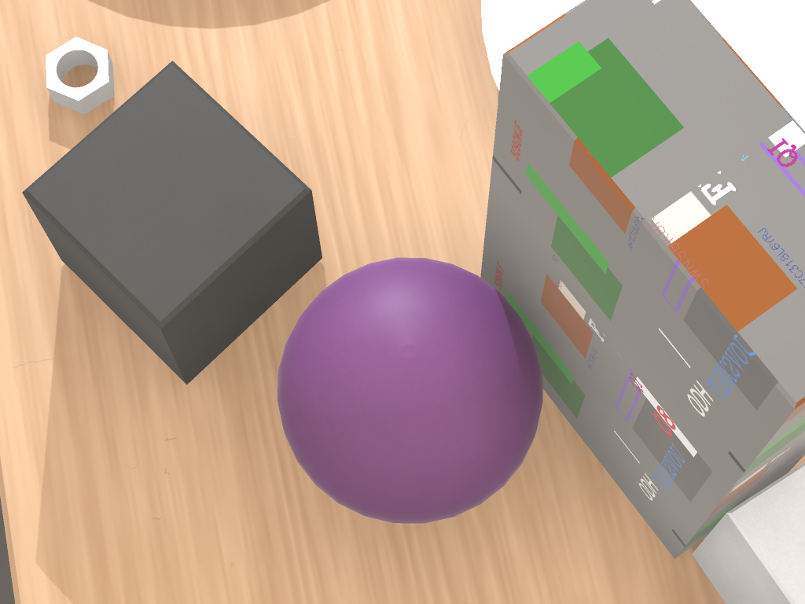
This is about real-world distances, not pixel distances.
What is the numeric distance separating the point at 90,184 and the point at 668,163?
0.183 meters

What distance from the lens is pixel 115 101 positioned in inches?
20.96

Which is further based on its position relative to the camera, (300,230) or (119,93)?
(119,93)

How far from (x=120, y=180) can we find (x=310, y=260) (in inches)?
2.71

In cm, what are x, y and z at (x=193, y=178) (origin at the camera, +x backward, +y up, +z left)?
(-46.3, 3.4, 5.7)

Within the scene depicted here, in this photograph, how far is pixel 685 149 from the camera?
0.346 metres

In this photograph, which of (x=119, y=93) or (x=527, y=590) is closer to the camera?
(x=527, y=590)

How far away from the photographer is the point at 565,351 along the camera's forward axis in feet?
1.485

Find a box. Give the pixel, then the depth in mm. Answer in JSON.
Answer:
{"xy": [656, 253], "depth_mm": 345}

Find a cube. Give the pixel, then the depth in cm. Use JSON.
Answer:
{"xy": [178, 220], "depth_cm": 45.9}

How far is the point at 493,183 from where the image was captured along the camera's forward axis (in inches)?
16.44

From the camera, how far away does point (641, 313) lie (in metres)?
0.377

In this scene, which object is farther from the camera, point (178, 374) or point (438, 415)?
point (178, 374)

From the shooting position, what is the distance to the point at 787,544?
42.5cm

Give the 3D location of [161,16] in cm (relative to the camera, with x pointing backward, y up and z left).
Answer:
(-54.2, 9.1, 7.7)

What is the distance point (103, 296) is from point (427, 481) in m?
0.123

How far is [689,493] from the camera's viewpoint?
42.9 cm

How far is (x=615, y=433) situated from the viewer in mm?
458

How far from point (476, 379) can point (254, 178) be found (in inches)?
3.38
